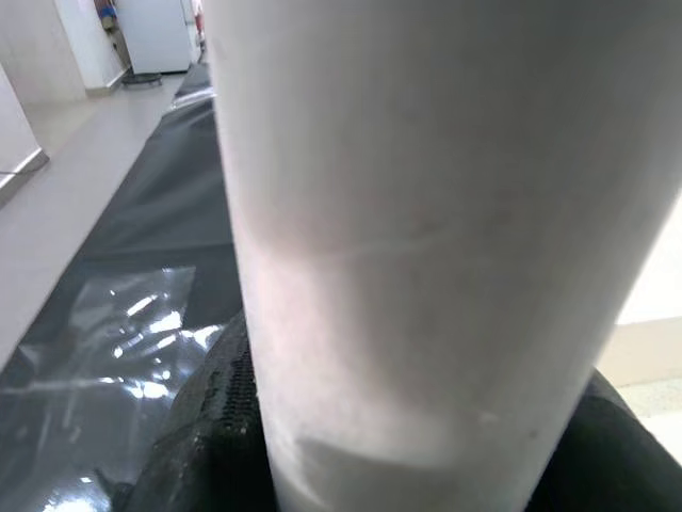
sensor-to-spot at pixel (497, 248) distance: 0.046 m.
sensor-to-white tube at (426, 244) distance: 0.047 m.
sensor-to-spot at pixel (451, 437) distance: 0.060 m.
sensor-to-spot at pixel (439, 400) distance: 0.057 m.
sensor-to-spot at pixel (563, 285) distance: 0.050 m.
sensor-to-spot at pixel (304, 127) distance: 0.045 m.
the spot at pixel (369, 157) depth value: 0.044 m.
